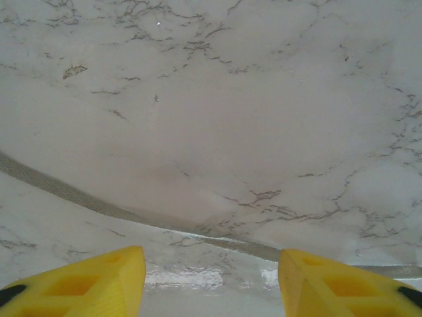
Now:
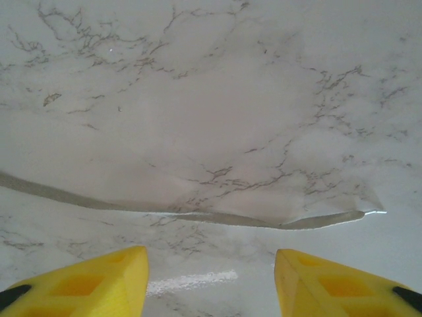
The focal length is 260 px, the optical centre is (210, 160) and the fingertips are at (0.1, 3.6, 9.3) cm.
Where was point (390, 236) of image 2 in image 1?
out of view
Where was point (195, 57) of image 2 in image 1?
[260, 51]
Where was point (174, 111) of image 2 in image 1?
[223, 112]
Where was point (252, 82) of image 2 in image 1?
[323, 94]
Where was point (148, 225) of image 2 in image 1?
[167, 243]
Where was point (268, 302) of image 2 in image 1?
out of view
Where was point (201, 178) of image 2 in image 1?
[241, 198]
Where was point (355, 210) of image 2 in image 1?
[415, 265]
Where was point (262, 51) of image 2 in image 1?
[342, 58]
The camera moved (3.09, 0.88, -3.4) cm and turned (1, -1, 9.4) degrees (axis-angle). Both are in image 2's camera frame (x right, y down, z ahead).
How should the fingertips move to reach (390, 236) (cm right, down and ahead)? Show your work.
In image 1: out of view, so can't triangulate
Depth by eye ≈ 18.8 cm
Right of the camera = (x − centre x) × depth ÷ focal length = (390 − 210) × 18.8 ÷ 260 = 13.0 cm
Down from the camera = (y − centre y) × depth ÷ focal length = (236 − 160) × 18.8 ÷ 260 = 5.5 cm
From the fingertips = (right, down, depth) − fingertips = (13.0, 5.5, 18.8) − (0.1, 3.6, 9.3) = (12.9, 1.9, 9.5) cm
If I closed now, would that point be between the fingertips? no
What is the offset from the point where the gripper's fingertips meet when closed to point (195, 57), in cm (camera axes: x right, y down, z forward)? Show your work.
In image 1: (260, 51)
Lens distortion: small
Without the rotation = (260, 51) rotated by (-1, 1, -9.4) degrees = (246, 49)
Shift in x = 246 − 195 = 51 px
Pixels from centre = 246 − 210 = 36 px
Depth = (focal length × move right − pixels from centre × move ahead) ÷ shift = (260 × 3.09 − 36 × (-3.4)) ÷ 51 = (803.4 − (-122.4)) ÷ 51 = 925.8 ÷ 51 = 18.2 cm
Right of the camera = (x − centre x) × depth ÷ focal length = (195 − 210) × 18.2 ÷ 260 = -1.1 cm
Down from the camera = (y − centre y) × depth ÷ focal length = (57 − 160) × 18.2 ÷ 260 = -7.2 cm
From the fingertips = (right, down, depth) − fingertips = (-1.1, -7.2, 18.2) − (0.1, 3.6, 9.3) = (-1.2, -10.8, 8.9) cm
If I closed now, would that point be between the fingertips? no
